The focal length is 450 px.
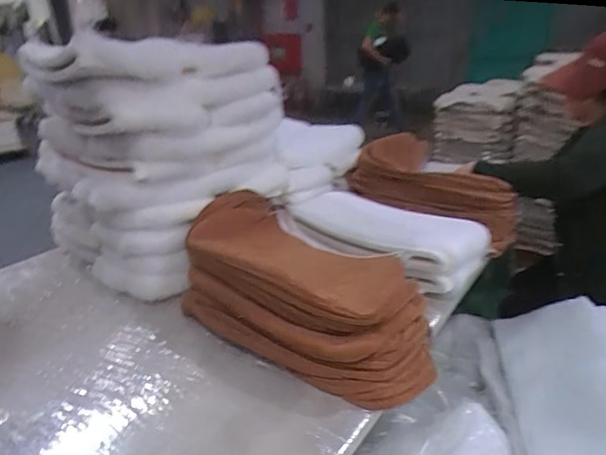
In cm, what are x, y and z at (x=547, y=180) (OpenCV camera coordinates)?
(65.7, -12.7, 121.4)

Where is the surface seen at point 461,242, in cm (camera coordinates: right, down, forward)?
(36.1, 3.3, 102.6)

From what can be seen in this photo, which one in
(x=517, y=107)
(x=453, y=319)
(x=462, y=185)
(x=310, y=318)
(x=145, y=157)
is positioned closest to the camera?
(x=310, y=318)

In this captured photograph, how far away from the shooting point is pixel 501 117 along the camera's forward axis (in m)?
2.288

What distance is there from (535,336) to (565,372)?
139 mm

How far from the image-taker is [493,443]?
3.324 feet

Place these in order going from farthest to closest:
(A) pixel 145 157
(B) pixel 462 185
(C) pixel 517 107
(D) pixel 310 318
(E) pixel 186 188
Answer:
(C) pixel 517 107
(B) pixel 462 185
(E) pixel 186 188
(A) pixel 145 157
(D) pixel 310 318

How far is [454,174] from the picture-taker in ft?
3.885

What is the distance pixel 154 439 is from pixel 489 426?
2.544 ft

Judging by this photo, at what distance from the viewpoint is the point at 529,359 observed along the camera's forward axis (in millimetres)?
1199

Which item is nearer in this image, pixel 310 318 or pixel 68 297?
pixel 310 318

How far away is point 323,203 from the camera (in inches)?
47.48

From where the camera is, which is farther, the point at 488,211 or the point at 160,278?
the point at 488,211

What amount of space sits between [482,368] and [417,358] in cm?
63.0

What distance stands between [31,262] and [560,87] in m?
1.564

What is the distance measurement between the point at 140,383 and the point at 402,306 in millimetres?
459

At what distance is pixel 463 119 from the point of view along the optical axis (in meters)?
2.464

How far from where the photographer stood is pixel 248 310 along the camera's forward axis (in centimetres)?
79.8

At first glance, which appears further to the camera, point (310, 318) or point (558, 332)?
point (558, 332)

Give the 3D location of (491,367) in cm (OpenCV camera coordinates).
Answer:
(53.1, 39.6, 127.3)

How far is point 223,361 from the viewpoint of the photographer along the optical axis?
807 millimetres

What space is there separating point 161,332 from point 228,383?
0.225m

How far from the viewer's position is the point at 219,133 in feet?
3.248
